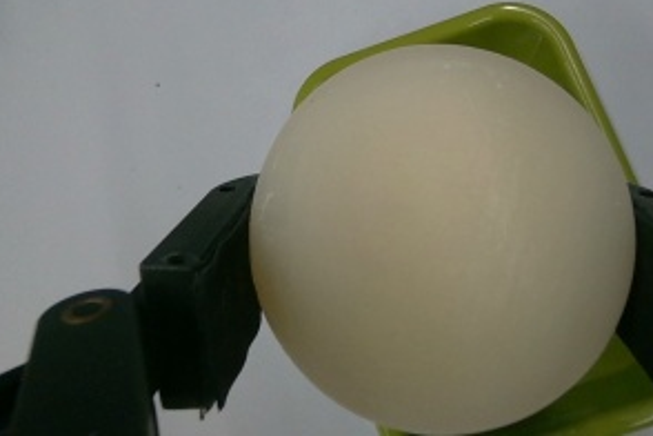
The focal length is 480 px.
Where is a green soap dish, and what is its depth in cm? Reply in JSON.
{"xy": [611, 405], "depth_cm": 12.6}
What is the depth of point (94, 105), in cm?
20.6
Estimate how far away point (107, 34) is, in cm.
21.3
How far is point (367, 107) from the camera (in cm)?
7.4
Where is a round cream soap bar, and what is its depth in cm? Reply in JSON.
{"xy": [443, 214], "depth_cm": 7.0}
